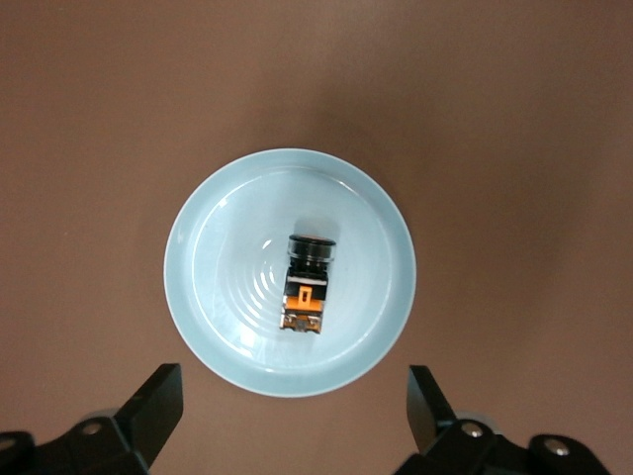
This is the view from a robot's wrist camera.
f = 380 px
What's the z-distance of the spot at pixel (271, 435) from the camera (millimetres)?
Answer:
Approx. 315 mm.
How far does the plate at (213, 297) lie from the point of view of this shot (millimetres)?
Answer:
Approx. 295 mm.
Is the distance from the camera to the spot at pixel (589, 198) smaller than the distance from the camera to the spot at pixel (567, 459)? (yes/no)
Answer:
No.
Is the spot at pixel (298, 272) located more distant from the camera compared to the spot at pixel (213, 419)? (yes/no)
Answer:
No.
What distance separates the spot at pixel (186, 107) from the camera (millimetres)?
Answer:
Approx. 288 mm.
